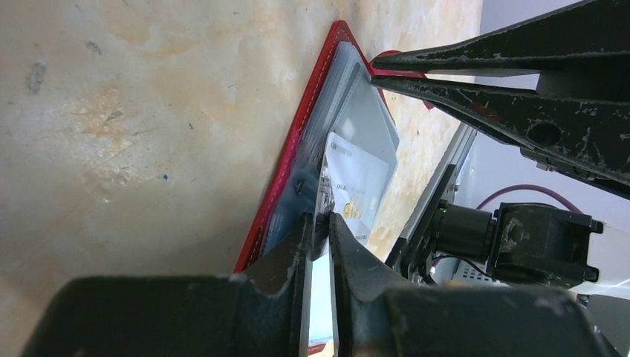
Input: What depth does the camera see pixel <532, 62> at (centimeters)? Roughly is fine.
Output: 10 centimeters
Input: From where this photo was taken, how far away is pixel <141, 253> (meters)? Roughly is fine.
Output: 0.09 meters
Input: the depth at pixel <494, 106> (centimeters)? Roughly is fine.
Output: 11 centimeters
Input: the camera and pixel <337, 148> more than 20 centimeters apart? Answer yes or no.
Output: No
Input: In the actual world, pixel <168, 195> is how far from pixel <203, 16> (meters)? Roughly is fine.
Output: 0.05 meters
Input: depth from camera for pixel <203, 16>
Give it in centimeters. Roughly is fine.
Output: 9 centimeters
